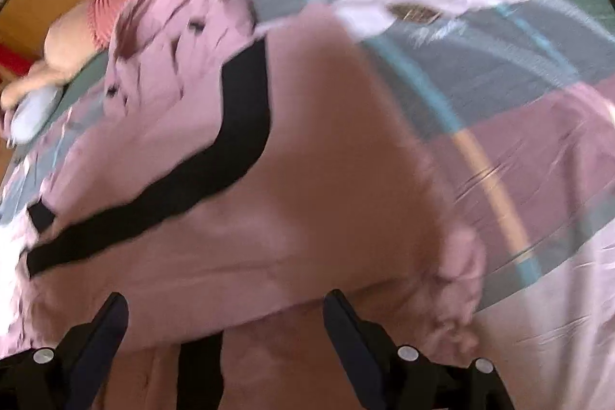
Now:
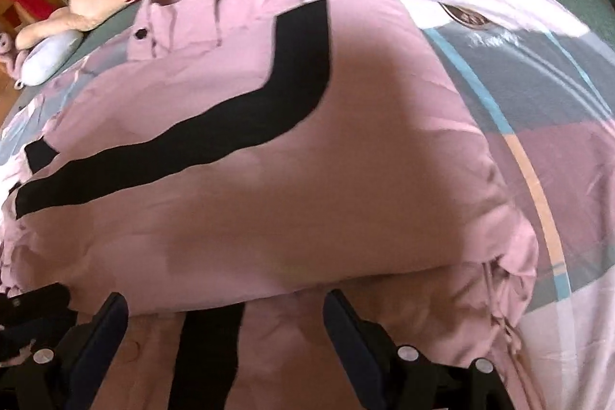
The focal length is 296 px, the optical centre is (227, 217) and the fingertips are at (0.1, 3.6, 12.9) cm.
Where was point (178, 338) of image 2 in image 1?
[177, 365]
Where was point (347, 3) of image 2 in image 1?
[284, 37]
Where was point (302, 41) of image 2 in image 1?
[245, 86]
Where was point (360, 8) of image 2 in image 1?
[295, 40]
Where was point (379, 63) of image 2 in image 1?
[315, 96]
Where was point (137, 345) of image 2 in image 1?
[145, 376]
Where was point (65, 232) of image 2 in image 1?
[75, 287]
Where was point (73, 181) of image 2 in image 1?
[74, 241]
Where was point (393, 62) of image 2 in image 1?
[328, 91]
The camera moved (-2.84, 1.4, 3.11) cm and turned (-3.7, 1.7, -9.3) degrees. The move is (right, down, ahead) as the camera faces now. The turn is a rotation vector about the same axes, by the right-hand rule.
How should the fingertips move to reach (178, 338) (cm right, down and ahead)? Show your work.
In image 1: (177, 365)
Lens distortion: too large to triangulate
Depth ≈ 16.5 cm
Right of the camera ≈ -2.9 cm
Down from the camera ≈ 7.2 cm
Offset = (right, down, depth) - fingertips = (-2.9, 7.2, 16.5) - (0.1, 3.6, 12.9) = (-3.0, 3.6, 3.6) cm
Is that point where the fingertips would close? no
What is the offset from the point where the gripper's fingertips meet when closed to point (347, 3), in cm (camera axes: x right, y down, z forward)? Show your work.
In image 1: (284, 37)
Lens distortion: too large to triangulate
Depth ≈ 17.6 cm
Right of the camera ≈ 9.6 cm
Down from the camera ≈ -17.1 cm
Offset = (right, down, depth) - fingertips = (9.6, -17.1, 17.6) - (0.1, 3.6, 12.9) = (9.5, -20.7, 4.7) cm
Is that point where the fingertips would close? no
